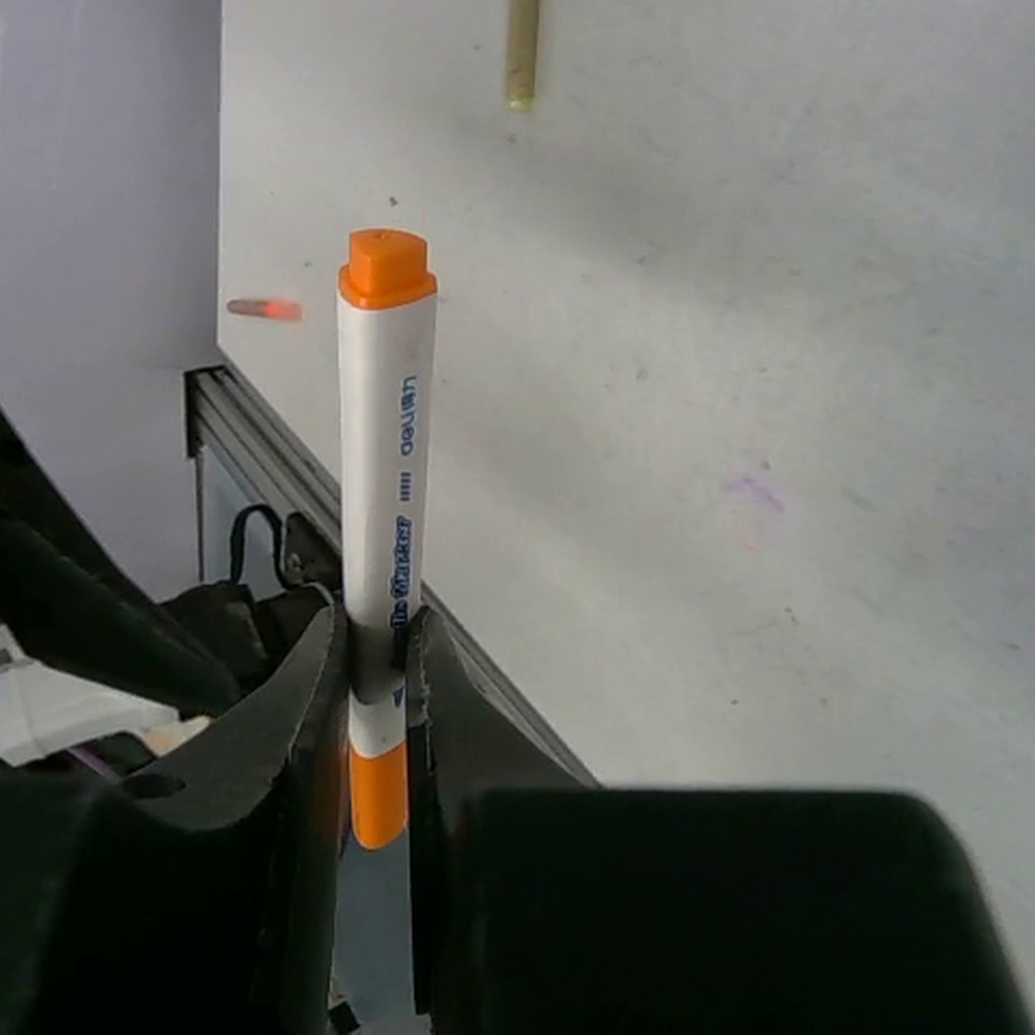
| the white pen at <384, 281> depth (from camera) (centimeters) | 10 |
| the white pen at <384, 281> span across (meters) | 0.01 |
